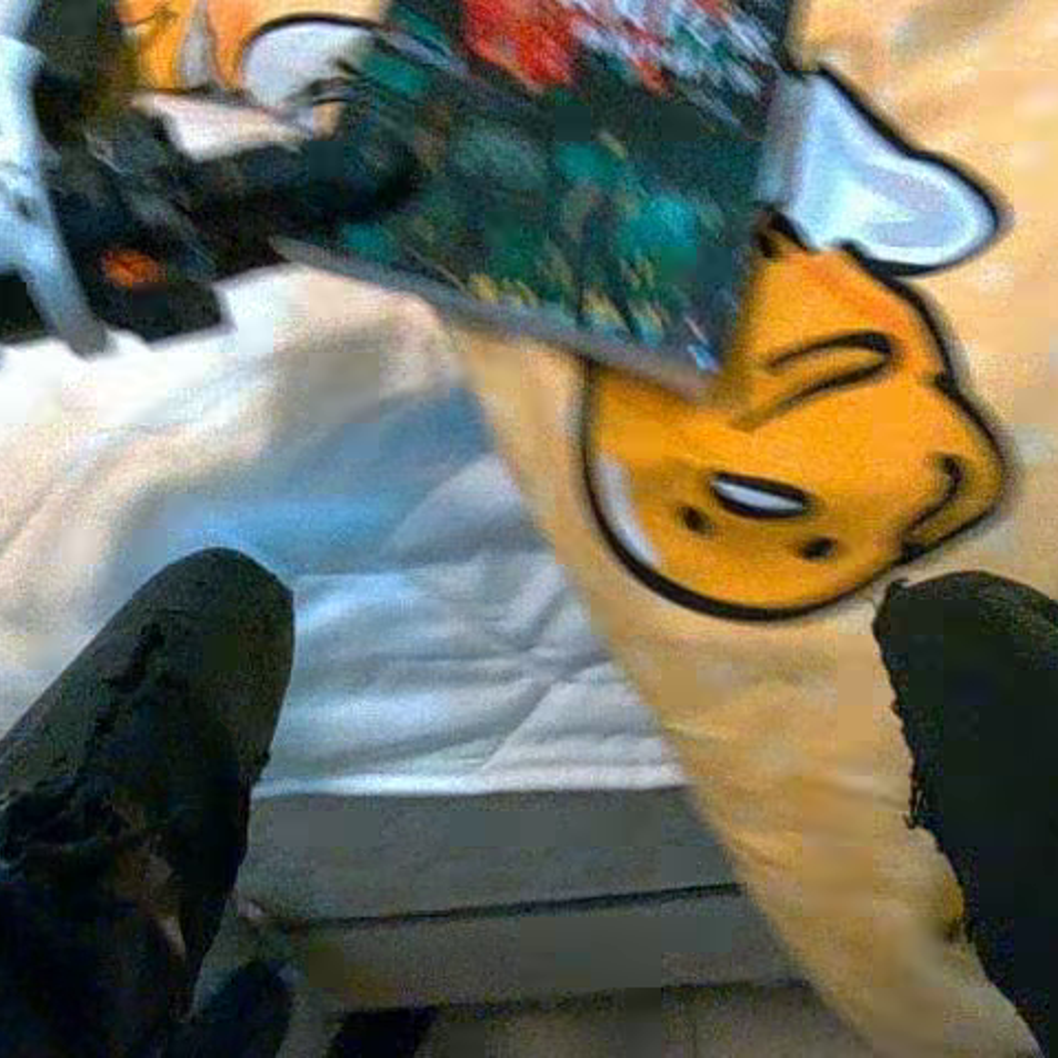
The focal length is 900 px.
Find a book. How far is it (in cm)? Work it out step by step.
Pixel: (591, 137)
Edges: (356, 71), (767, 204)
Size in pixels = √((767 - 356)² + (204 - 71)²) = 432 px
Real size ≈ 13.4 cm
Depth = focal length × real size / size in pixels = 900 × 13.4 / 432 = 27.9 cm
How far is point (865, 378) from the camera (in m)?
0.255
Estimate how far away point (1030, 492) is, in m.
0.232
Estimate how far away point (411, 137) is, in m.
0.269
